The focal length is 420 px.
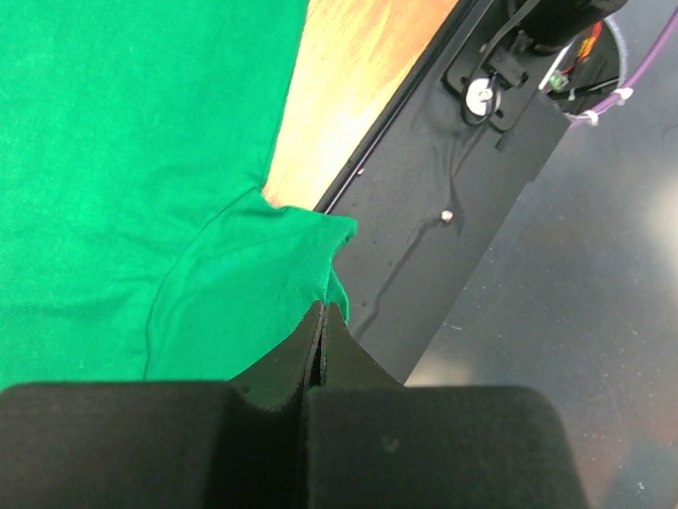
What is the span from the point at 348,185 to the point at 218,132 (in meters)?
0.096

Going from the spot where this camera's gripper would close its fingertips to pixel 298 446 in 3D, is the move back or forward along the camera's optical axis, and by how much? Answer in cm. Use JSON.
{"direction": "back", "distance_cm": 9.7}

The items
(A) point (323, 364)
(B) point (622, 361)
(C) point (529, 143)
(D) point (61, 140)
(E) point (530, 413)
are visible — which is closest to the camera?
(E) point (530, 413)

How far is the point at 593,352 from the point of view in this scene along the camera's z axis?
372 mm

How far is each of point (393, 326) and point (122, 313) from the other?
0.619 feet

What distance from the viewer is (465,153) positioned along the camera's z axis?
32.9 cm

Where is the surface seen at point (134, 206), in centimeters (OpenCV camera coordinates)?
(-13.3, -3.4, 26.4)

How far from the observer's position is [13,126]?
0.244m

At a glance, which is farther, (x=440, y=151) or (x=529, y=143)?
(x=529, y=143)

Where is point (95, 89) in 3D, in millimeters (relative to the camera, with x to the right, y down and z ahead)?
(-153, -106, 255)

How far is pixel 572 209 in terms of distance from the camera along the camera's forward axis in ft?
1.182

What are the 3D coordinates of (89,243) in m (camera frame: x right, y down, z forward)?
(-0.158, -0.010, 0.257)

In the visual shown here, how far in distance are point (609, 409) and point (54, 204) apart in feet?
1.557

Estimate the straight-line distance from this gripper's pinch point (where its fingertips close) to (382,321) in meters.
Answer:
0.172

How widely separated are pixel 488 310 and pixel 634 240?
16.7cm

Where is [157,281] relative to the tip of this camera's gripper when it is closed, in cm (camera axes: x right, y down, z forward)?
(-11.4, -0.4, 12.0)

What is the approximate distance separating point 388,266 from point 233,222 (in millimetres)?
118

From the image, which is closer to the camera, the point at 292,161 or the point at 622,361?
the point at 292,161

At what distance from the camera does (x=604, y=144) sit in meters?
0.367

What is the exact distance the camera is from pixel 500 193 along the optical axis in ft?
1.111

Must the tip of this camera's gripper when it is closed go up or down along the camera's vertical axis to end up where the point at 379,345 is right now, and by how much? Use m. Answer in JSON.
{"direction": "down", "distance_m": 0.046}

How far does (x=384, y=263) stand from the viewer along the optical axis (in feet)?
1.030

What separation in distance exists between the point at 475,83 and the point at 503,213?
106 millimetres

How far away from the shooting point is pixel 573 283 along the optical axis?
363 millimetres

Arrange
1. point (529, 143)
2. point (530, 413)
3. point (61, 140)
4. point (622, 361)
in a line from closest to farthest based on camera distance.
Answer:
point (530, 413), point (61, 140), point (529, 143), point (622, 361)

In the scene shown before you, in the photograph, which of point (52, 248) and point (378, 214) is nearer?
point (52, 248)

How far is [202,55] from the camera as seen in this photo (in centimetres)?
27.2
